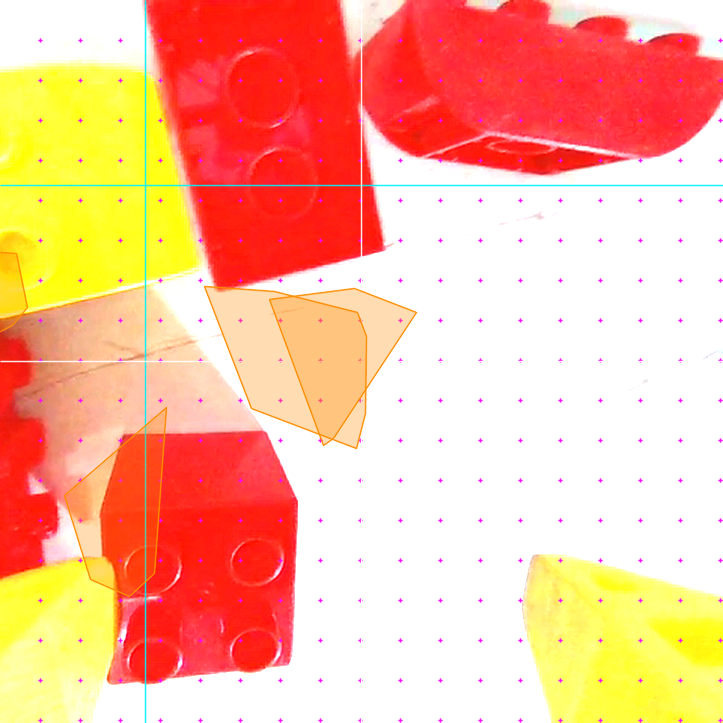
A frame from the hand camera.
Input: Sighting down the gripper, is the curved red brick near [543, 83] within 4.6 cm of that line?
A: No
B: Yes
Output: A: No
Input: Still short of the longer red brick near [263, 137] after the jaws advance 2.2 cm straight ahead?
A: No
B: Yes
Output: B: Yes
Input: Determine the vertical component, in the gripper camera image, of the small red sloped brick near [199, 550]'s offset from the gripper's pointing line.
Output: up by 0.3 cm
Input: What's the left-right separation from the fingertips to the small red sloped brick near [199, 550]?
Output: left by 1.9 cm
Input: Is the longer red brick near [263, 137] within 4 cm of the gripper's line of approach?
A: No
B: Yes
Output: A: No
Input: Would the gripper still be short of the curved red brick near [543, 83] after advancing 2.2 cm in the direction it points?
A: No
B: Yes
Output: B: Yes
